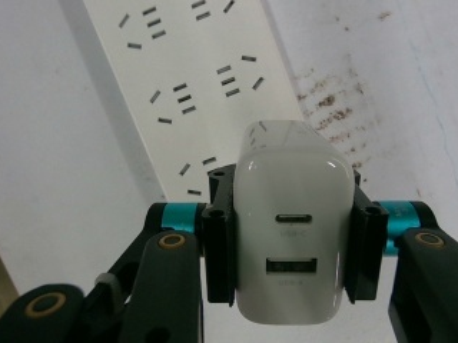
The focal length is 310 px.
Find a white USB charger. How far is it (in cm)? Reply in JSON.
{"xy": [294, 239], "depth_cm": 8.3}
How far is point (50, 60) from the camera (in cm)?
19.2
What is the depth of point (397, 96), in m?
0.190
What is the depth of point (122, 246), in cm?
20.6
